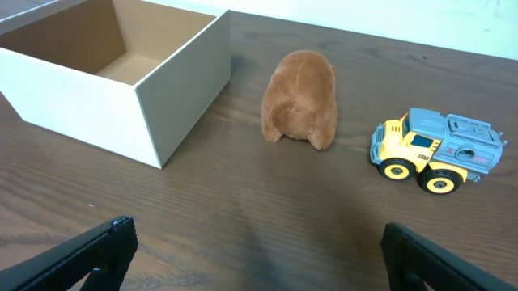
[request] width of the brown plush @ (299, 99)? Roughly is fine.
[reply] 8 cm
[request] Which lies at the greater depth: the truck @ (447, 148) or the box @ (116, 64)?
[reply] The box
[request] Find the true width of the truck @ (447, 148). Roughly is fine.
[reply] 8 cm
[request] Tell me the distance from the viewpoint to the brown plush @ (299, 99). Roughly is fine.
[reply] 27 cm
